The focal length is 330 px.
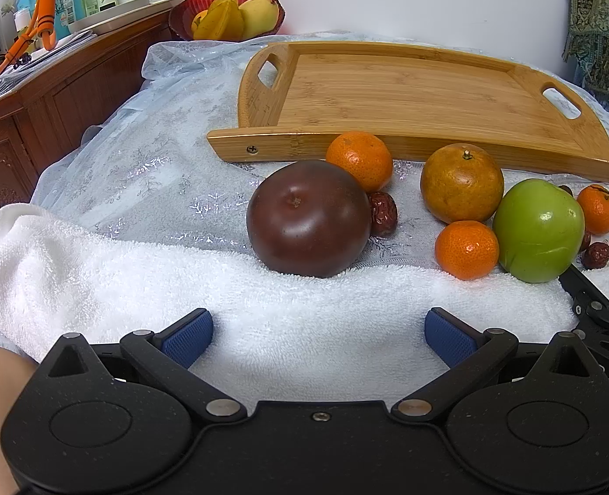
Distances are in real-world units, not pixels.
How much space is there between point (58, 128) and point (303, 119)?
0.312 m

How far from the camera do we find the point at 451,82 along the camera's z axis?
1.040ft

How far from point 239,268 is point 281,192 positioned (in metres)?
0.045

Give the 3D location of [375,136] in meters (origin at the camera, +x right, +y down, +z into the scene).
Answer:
(0.047, -0.074, 0.207)

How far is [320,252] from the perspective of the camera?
0.155 m

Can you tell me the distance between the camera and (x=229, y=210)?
0.679 feet

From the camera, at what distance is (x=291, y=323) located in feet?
0.488

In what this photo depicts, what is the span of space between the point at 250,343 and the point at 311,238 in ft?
0.186

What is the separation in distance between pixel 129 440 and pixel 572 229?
0.652 feet

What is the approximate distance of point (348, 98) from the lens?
0.935 ft

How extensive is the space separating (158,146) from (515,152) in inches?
12.00

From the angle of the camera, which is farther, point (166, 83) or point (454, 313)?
point (166, 83)

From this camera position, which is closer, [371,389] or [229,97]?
[371,389]

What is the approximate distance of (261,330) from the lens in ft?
0.486

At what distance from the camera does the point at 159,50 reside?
0.392m

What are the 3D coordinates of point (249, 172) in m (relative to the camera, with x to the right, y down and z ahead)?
(-0.040, -0.054, 0.229)

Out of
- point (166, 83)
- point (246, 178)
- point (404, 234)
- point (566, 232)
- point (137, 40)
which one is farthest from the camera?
point (137, 40)

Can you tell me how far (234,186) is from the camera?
0.221 meters

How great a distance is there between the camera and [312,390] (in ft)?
0.435

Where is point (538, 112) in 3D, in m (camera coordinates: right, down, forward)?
(0.265, -0.152, 0.277)

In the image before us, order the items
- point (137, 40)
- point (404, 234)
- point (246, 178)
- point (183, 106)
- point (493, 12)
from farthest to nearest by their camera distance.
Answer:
point (493, 12)
point (137, 40)
point (183, 106)
point (246, 178)
point (404, 234)

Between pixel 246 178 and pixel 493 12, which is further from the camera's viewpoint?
pixel 493 12

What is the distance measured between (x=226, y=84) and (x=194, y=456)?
385 millimetres
